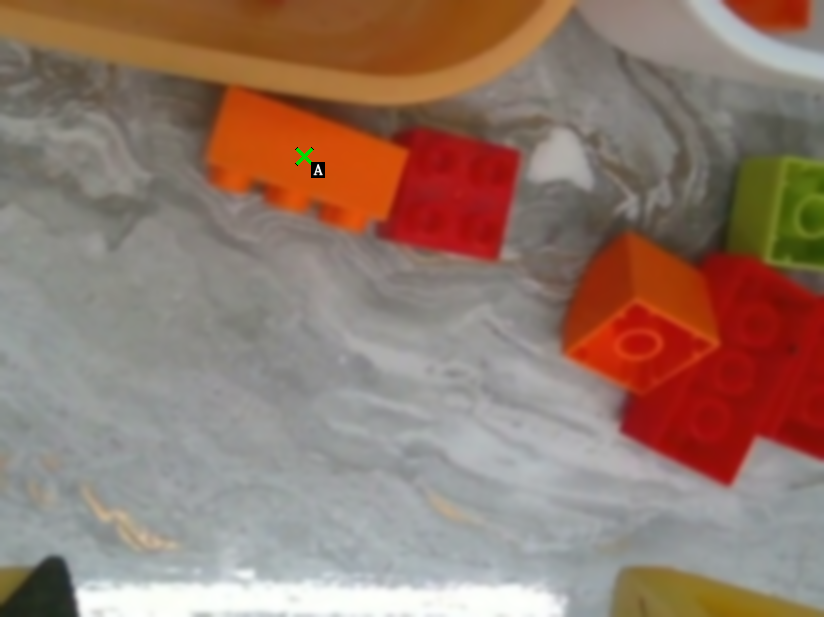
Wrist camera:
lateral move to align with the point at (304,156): left: 0.3 inches
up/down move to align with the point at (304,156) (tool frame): up: 0.7 inches
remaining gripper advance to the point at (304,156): 5.1 inches
